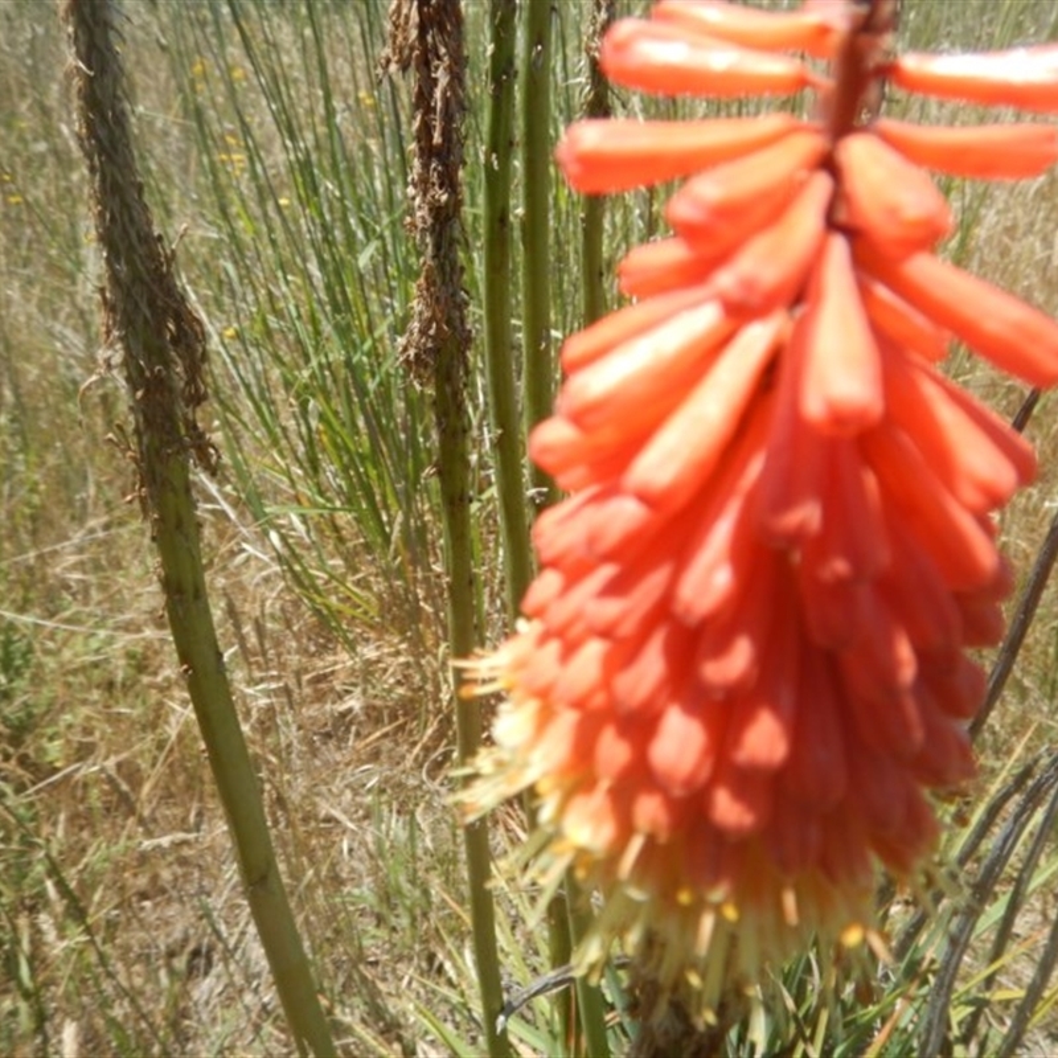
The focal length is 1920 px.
[INFO] the drooping orange floret at x=659, y=148 observed depth: 23.8 centimetres
[INFO] estimated depth of pixel x=450, y=91: 29.1 centimetres
[INFO] relative depth pixel x=455, y=366 wrt pixel x=866, y=27: 8.8 centimetres
[INFO] measured depth of pixel x=885, y=709: 23.3 centimetres
